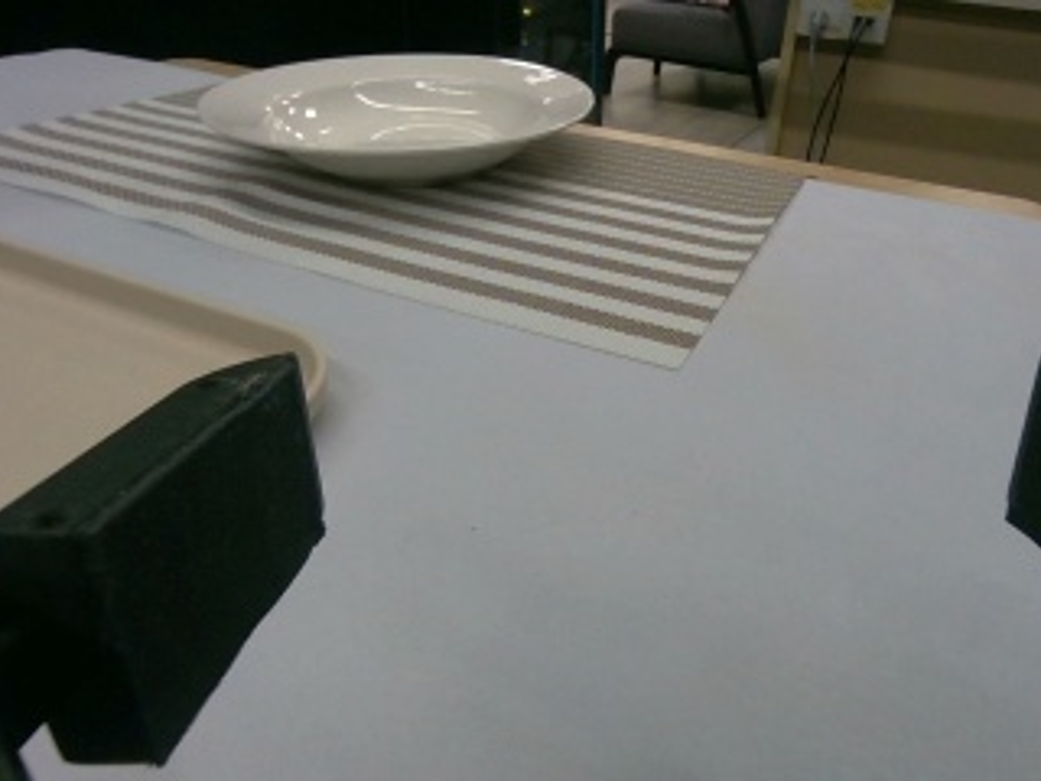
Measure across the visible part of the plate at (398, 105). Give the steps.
Real span ≈ 19.1 cm
Edge pixels: (203, 118), (583, 118)
Span in pixels = 583 − 203 = 380 px
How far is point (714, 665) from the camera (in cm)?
15.1
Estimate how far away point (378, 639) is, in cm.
15.4
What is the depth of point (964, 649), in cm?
15.6
